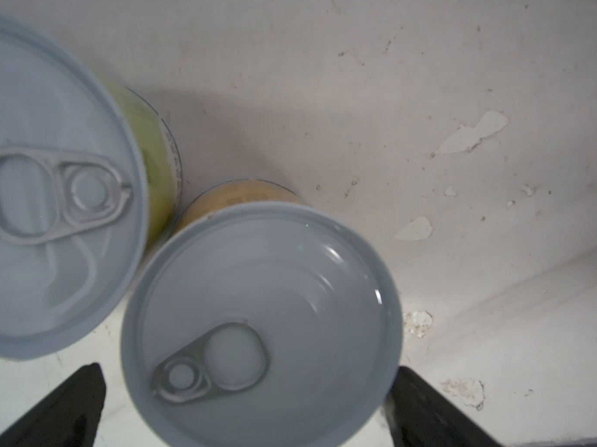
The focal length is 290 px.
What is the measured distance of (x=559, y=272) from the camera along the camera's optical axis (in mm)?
179

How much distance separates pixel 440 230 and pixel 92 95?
152 mm

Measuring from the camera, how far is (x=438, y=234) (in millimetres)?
156

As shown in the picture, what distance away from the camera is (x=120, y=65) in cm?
10.4

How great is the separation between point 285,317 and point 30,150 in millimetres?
71

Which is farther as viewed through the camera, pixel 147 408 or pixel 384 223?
pixel 384 223

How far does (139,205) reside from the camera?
0.063 meters

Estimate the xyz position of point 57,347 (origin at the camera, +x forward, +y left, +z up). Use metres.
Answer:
(0.064, 0.060, -0.029)

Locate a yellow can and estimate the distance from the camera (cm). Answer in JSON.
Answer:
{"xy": [12, 282], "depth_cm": 5.9}

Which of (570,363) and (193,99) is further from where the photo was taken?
(570,363)

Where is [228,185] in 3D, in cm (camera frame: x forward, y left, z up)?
(12.0, 3.0, 1.5)

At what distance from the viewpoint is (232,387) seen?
8.0 centimetres

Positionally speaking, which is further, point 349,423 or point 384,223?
point 384,223

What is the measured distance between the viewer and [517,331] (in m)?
0.182

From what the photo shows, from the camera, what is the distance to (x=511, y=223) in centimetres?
16.5

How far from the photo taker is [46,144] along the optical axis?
5.5 cm

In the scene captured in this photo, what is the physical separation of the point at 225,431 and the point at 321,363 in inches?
1.30

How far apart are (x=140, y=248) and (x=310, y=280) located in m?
0.044
